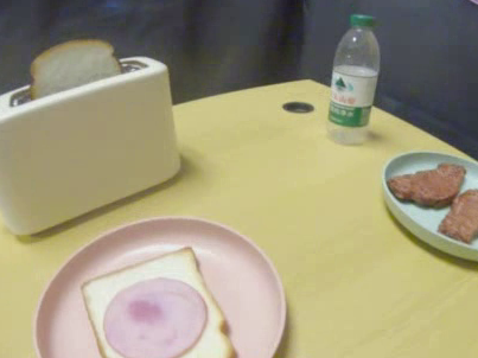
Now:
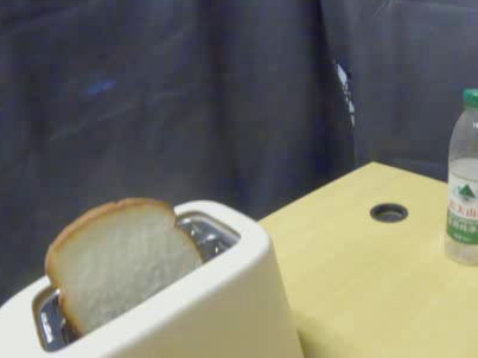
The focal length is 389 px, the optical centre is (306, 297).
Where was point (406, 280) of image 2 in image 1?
[283, 145]
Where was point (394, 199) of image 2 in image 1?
[307, 101]
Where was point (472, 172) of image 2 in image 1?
[350, 71]
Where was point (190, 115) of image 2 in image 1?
[169, 23]
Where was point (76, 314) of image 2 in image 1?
[37, 92]
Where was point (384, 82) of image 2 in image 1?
[336, 19]
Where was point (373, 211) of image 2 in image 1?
[286, 105]
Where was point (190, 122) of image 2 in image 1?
[167, 28]
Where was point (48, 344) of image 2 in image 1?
[13, 105]
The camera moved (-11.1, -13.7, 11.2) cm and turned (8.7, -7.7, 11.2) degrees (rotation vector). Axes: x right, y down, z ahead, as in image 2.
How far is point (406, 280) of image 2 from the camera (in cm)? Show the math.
In image 1: (283, 145)
Lens distortion: too large to triangulate
Estimated depth ≈ 41.8 cm
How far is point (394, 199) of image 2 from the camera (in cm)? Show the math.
In image 1: (307, 101)
Lens distortion: too large to triangulate
Estimated depth ≈ 55.5 cm
